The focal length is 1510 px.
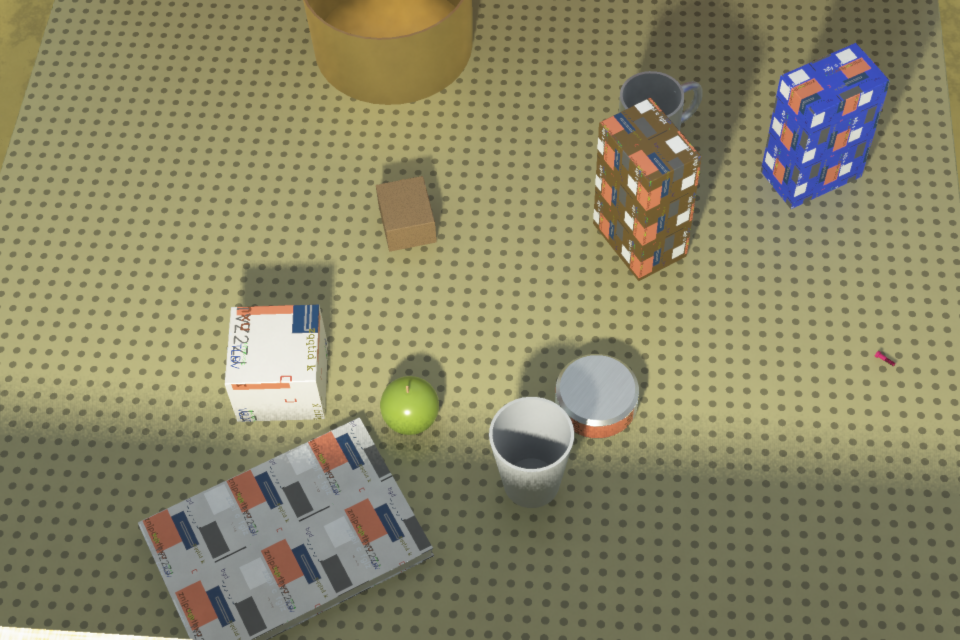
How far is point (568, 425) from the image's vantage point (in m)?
1.44

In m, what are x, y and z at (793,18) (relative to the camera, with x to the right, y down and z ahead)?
(0.385, -0.370, 1.848)

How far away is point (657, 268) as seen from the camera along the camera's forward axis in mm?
1647

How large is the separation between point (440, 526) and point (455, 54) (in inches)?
23.13

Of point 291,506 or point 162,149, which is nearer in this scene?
point 291,506

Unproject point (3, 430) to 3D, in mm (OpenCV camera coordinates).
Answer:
(-497, 115, 1571)

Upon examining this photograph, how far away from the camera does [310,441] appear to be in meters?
1.53

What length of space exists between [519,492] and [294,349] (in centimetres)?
26.9

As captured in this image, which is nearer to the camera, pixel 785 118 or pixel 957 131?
pixel 785 118

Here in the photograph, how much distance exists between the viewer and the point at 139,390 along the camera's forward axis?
5.223ft

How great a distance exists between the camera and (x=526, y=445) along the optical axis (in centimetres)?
151.2

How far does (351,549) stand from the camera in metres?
1.47

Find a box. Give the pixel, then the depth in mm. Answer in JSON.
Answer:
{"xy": [277, 363], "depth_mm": 1512}

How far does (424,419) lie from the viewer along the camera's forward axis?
4.983 ft

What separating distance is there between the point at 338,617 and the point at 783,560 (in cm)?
43.5

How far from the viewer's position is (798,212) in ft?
5.55

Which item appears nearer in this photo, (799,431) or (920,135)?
(799,431)

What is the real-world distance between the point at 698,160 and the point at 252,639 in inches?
25.25
